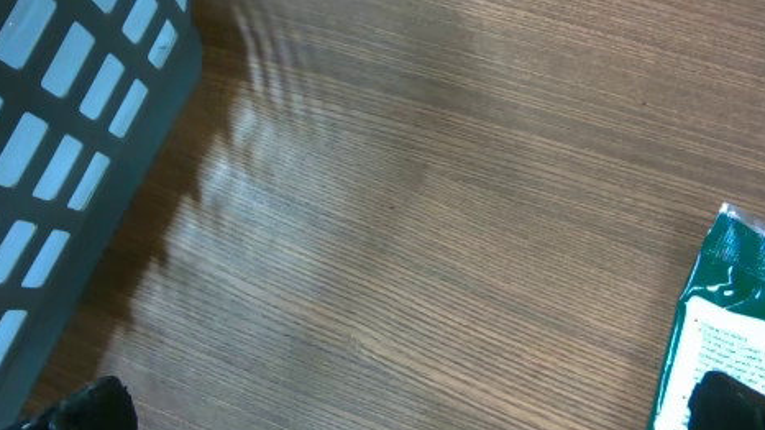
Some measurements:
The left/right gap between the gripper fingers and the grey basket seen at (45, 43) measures 5 inches left.
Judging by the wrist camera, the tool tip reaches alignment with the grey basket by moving up.
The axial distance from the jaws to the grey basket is 5 inches.
